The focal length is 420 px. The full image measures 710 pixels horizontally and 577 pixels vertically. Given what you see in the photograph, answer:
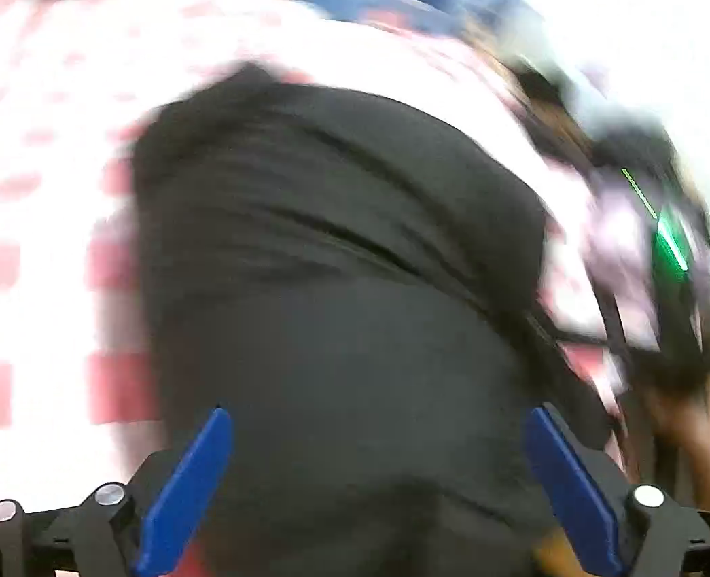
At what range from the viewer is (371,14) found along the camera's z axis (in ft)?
3.94

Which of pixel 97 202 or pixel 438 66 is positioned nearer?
pixel 97 202

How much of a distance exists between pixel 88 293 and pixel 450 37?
1.55 m

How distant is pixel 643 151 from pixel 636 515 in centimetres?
133.9

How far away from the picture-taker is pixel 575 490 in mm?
73

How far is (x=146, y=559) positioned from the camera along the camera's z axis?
0.177 feet

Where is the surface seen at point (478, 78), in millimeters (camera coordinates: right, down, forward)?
(370, -646, 1125)

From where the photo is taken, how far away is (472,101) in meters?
1.02

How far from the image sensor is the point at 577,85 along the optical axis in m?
1.47

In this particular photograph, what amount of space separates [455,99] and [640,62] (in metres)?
1.03

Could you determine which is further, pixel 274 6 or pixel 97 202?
pixel 274 6

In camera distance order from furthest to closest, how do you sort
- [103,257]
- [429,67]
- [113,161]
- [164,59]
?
[429,67]
[164,59]
[113,161]
[103,257]

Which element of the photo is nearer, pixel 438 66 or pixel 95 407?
pixel 95 407

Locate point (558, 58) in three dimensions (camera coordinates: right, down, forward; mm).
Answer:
(895, -1043, 1505)

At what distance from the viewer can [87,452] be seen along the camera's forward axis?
0.21 m

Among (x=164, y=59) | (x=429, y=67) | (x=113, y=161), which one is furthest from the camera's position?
(x=429, y=67)

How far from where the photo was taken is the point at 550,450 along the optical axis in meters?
0.09

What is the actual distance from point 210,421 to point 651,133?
1.56 m

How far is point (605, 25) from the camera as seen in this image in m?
1.29

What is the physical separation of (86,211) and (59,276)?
0.09m

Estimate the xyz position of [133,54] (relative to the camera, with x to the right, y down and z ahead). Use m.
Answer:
(-0.391, -0.408, 0.572)

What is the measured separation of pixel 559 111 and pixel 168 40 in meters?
1.49

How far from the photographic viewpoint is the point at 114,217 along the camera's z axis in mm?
347
